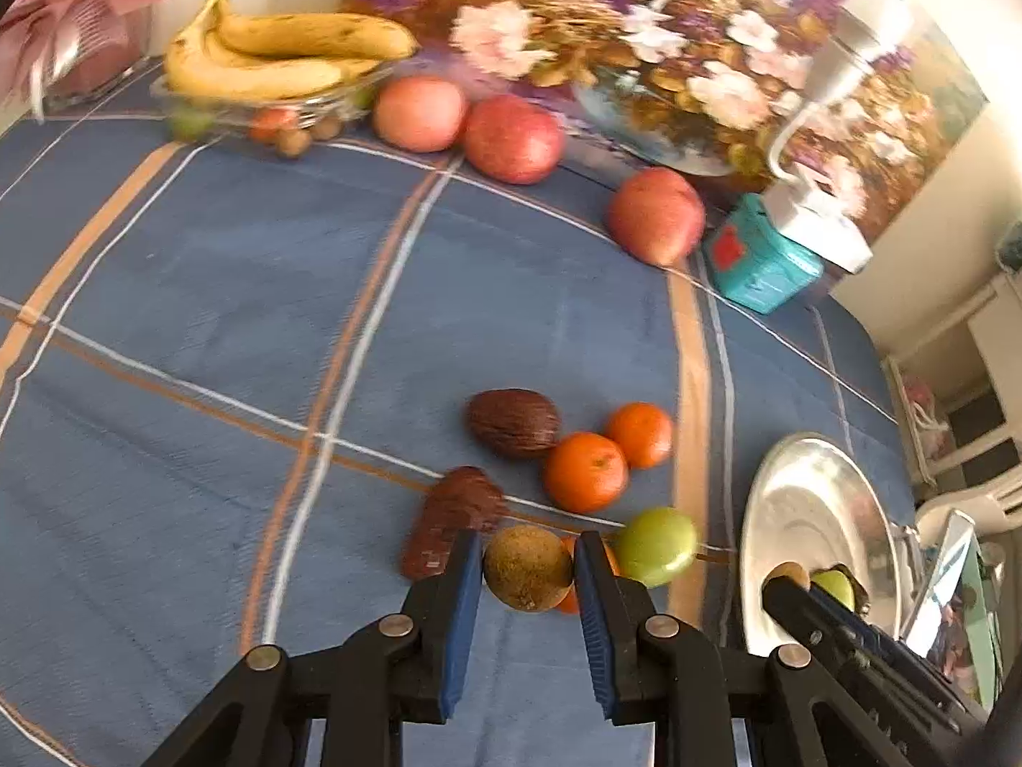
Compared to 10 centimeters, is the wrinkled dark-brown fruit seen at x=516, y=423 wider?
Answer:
no
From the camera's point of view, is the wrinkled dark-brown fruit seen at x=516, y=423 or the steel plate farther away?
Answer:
steel plate
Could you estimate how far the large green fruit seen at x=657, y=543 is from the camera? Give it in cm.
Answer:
18.9
